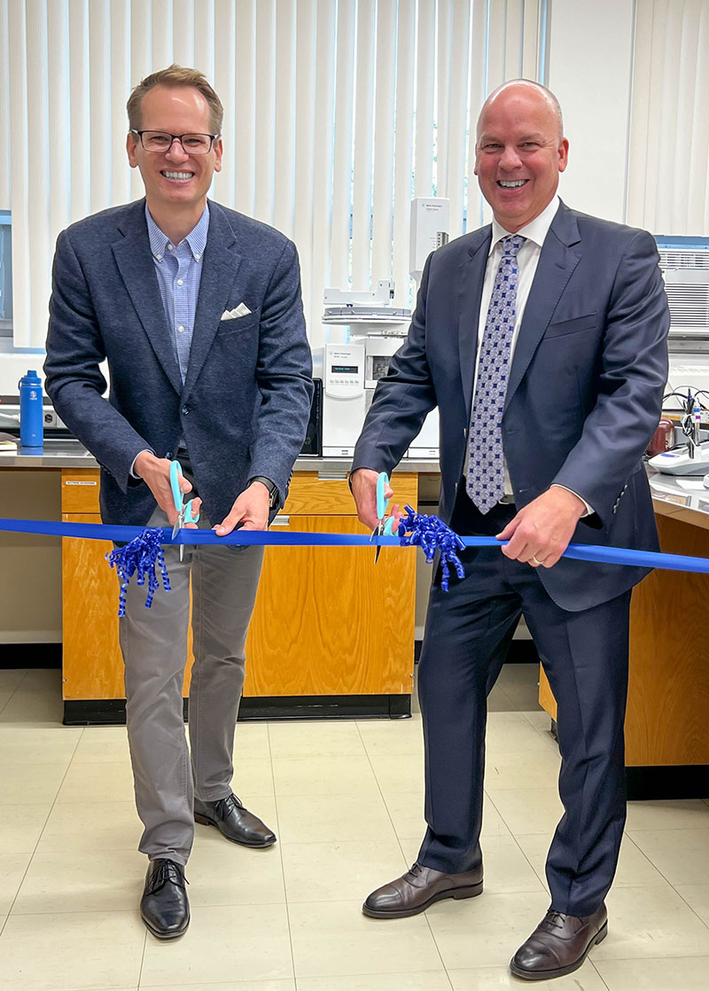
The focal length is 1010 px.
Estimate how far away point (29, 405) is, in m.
3.525
